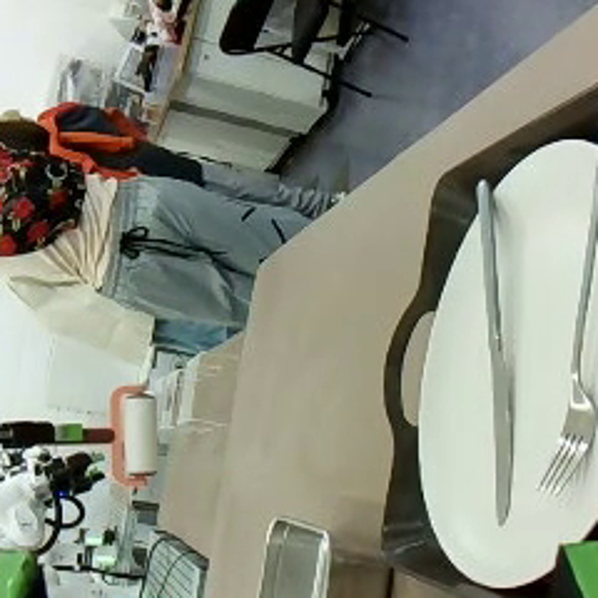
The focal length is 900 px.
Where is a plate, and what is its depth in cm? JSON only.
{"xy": [546, 198], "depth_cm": 52.1}
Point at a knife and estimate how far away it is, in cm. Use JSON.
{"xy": [484, 193], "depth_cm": 57.8}
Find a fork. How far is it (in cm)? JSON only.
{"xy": [579, 424], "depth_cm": 45.2}
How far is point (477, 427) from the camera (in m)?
0.555
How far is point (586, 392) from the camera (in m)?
0.451
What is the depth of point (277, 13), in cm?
369.2
